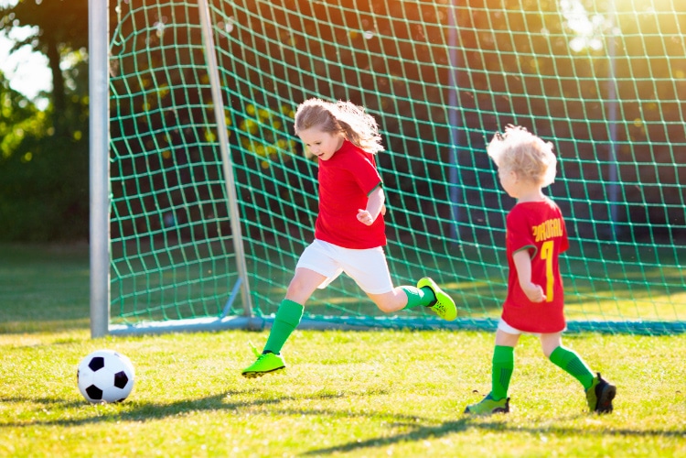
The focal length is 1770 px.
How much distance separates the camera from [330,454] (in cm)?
516

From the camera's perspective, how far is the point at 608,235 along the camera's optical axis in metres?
29.4

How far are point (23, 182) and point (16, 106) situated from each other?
7456mm

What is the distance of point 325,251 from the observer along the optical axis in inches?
316

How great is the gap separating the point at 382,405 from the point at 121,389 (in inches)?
40.5

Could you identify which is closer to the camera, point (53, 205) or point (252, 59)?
point (252, 59)

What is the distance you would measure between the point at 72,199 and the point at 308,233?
5097 mm

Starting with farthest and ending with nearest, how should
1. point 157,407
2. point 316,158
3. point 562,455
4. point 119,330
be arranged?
point 316,158 → point 119,330 → point 157,407 → point 562,455

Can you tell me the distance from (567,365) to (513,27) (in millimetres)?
20930

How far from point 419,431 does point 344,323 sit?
584 cm

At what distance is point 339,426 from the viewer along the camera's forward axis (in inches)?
235

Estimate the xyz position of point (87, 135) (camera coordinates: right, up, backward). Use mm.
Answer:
(-4843, 1776, -33531)

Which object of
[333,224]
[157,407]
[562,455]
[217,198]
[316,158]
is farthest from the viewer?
[217,198]

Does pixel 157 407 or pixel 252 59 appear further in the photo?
pixel 252 59

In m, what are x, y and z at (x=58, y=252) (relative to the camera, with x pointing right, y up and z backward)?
(-4.79, -0.39, -29.73)

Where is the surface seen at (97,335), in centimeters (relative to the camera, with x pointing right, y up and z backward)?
(-148, -64, -1065)

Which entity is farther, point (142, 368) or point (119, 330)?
point (119, 330)

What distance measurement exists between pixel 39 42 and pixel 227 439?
29.2 meters

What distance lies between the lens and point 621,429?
228 inches

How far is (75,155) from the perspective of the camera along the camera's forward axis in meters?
32.8

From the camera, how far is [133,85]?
25.7 meters

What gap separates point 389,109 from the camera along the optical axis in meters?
30.6

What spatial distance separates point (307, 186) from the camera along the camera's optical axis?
28031 millimetres
